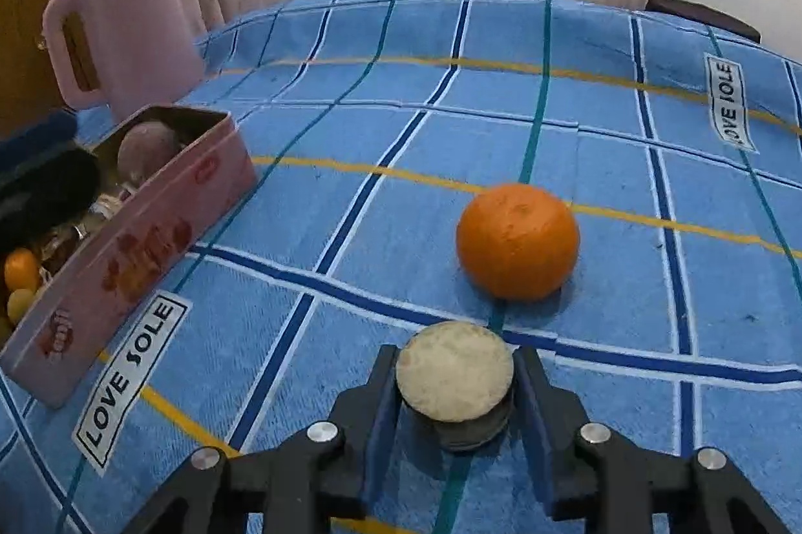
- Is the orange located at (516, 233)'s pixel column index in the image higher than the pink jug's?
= yes
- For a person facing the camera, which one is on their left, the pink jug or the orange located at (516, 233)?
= the orange
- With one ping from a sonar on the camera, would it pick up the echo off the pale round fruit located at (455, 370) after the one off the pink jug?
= no
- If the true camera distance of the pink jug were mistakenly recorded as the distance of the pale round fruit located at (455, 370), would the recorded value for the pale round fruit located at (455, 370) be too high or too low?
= too high
